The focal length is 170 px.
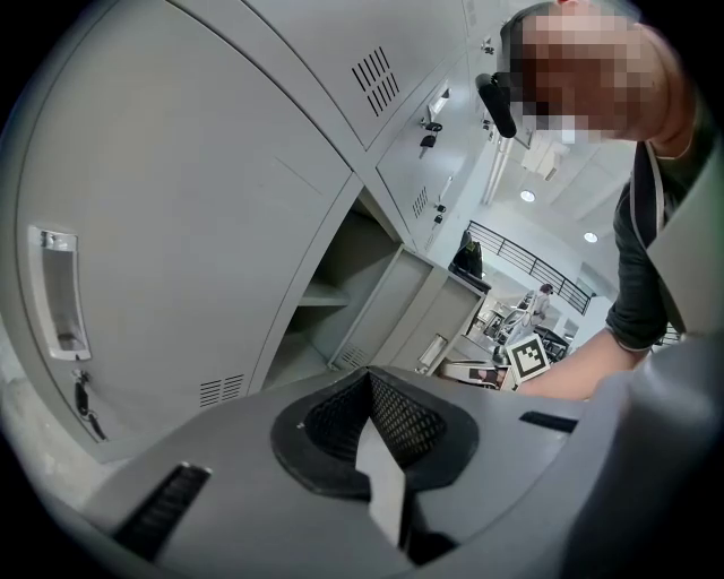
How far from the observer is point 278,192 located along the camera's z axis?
0.129m

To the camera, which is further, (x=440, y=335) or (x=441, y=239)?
(x=441, y=239)

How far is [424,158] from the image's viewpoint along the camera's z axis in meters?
0.273

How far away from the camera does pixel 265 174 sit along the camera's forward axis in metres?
0.111

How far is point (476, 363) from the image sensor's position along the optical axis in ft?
0.930

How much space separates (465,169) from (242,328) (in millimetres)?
821

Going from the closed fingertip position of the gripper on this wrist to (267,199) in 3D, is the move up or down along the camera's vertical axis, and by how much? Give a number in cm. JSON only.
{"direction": "up", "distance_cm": 12.7}

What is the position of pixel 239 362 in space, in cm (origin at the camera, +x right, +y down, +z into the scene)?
(-17.1, 10.4, 19.2)

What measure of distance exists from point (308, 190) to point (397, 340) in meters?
0.409

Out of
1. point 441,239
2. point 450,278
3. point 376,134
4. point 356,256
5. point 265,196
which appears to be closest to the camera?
point 265,196

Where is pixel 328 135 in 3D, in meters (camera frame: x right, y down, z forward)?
(-0.033, -0.140, 0.126)

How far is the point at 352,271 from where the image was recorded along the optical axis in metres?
0.509

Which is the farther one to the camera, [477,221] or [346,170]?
[477,221]

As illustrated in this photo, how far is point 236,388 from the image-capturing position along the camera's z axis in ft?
0.690

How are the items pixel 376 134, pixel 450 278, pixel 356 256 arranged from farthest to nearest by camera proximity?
1. pixel 356 256
2. pixel 450 278
3. pixel 376 134

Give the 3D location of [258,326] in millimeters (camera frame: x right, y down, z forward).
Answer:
(-132, 49, 190)

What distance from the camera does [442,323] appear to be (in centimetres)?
41.0

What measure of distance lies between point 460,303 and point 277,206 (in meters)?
0.426

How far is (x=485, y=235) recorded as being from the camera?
573.0 centimetres

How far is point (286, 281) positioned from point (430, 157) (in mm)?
355

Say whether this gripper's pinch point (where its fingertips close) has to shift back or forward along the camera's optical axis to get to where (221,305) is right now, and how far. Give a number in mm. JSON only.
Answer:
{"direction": "forward", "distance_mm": 30}

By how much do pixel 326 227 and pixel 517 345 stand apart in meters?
0.351

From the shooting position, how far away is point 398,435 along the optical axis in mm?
75

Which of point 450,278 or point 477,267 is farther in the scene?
point 477,267

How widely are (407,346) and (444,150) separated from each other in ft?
1.640

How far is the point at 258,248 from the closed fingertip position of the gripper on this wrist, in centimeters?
14.3

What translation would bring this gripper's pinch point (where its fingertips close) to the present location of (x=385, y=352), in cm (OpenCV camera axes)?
(4.9, 13.0, 34.8)
